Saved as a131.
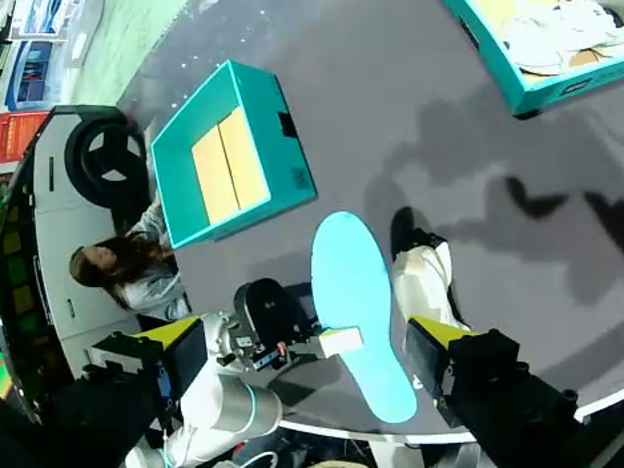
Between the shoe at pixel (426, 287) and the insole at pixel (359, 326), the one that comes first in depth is the insole.
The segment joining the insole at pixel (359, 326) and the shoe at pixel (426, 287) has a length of 155 mm.
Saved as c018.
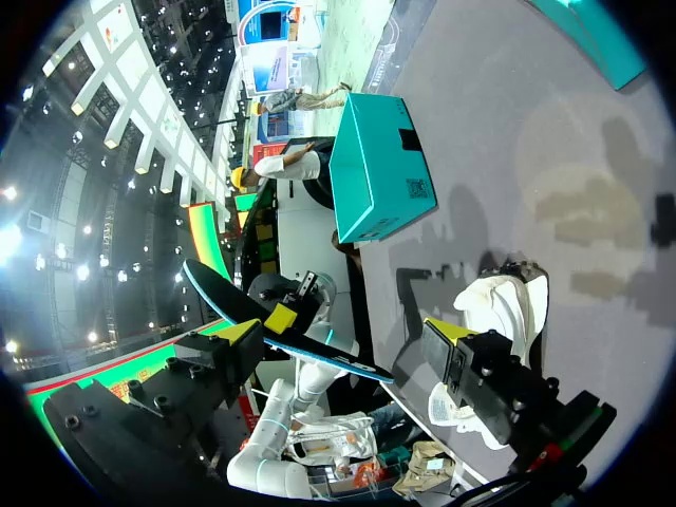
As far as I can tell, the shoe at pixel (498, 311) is 180 mm from the camera.
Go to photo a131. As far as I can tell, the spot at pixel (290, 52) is 534 mm from the camera.
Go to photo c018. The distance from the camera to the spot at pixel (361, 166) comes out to 805 mm.
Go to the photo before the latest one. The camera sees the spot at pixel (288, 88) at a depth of 554 mm.
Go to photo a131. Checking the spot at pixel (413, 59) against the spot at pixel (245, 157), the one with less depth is the spot at pixel (413, 59).
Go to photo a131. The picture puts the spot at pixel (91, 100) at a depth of 3471 mm.
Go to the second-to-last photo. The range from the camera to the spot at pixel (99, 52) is 3258 mm.
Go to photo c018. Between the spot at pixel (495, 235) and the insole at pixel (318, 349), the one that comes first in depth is the insole at pixel (318, 349).
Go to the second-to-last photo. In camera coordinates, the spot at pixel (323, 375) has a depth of 637 mm.
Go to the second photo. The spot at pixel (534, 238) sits 204 mm from the camera.
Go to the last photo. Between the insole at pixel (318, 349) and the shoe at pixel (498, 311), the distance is 191 mm.
